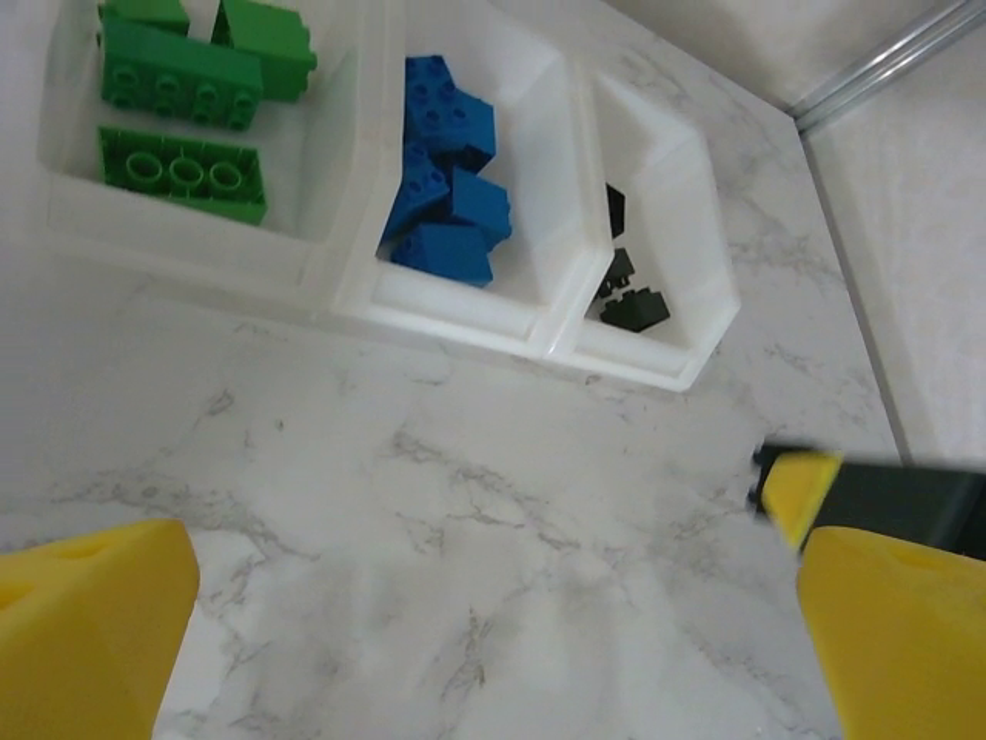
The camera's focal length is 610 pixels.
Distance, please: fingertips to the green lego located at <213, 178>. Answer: 236 millimetres
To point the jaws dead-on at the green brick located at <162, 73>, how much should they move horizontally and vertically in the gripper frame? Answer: left: 148 millimetres / up: 56 millimetres
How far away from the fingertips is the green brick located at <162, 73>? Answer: 269 millimetres
